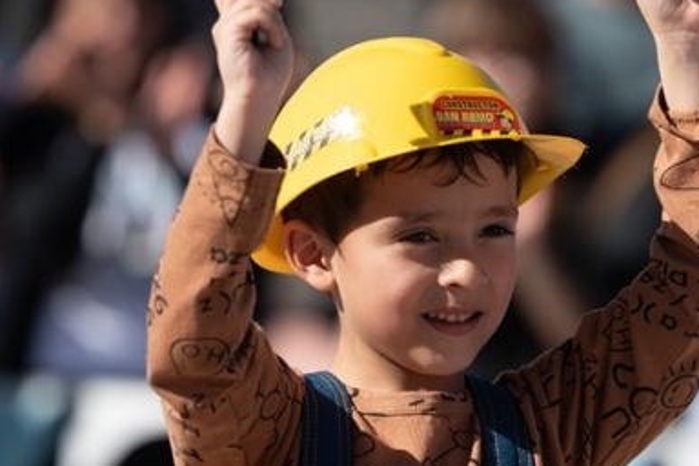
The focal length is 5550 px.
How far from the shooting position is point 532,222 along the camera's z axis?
12.1 meters

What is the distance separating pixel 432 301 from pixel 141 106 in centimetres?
696

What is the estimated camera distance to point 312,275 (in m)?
6.61

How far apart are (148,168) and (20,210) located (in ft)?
1.41

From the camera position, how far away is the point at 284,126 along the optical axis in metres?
6.53

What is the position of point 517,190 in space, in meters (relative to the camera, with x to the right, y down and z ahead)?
(0.20, -0.05, 6.63)

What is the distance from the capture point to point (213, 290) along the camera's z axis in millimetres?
5959

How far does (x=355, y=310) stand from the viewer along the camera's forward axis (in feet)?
21.1

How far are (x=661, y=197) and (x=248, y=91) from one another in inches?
32.7

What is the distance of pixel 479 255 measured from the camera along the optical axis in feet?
20.8

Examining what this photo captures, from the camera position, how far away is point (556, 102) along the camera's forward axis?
12.5 meters

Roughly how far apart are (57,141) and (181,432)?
7.51 metres

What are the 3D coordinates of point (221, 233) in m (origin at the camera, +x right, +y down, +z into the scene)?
(-0.14, 0.00, 5.92)

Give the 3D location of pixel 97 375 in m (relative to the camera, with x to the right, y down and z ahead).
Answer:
(-0.60, 0.34, 13.22)

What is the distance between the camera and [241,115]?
588 centimetres

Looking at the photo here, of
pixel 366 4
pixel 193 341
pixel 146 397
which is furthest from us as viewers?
pixel 366 4

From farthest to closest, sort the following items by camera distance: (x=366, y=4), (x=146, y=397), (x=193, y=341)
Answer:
(x=366, y=4), (x=146, y=397), (x=193, y=341)

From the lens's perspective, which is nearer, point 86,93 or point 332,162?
point 332,162

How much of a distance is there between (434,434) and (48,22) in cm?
846

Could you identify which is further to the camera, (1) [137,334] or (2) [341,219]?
(1) [137,334]

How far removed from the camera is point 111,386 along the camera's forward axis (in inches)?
514

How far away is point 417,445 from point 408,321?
0.15 metres

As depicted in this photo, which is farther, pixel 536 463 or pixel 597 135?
pixel 597 135
